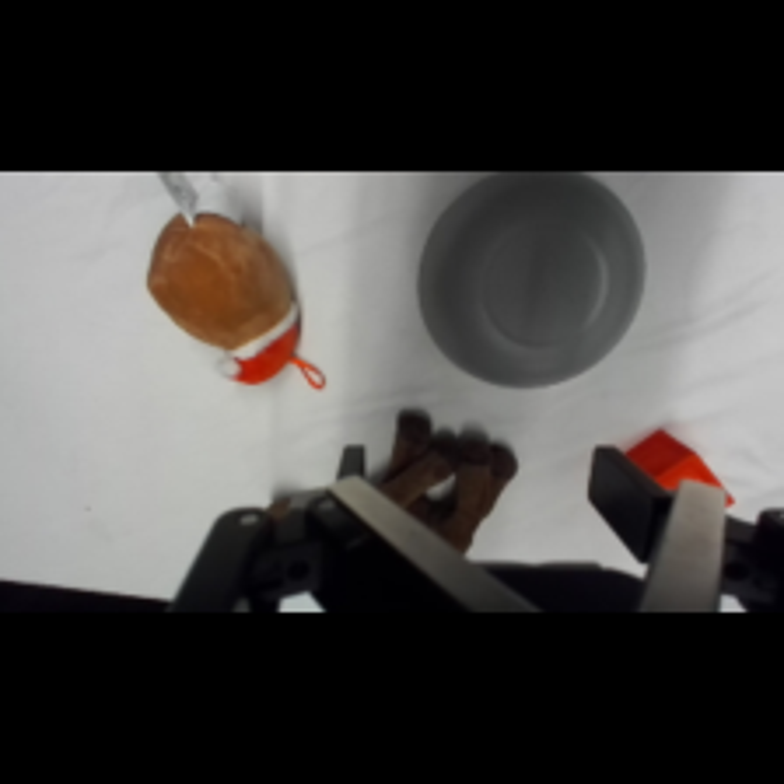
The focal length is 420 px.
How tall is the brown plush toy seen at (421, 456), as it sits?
Approx. 4.2 cm.
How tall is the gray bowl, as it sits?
Approx. 6.1 cm.
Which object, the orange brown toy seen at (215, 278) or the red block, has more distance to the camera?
The red block.
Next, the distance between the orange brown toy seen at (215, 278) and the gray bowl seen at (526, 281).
Approx. 21.3 cm.
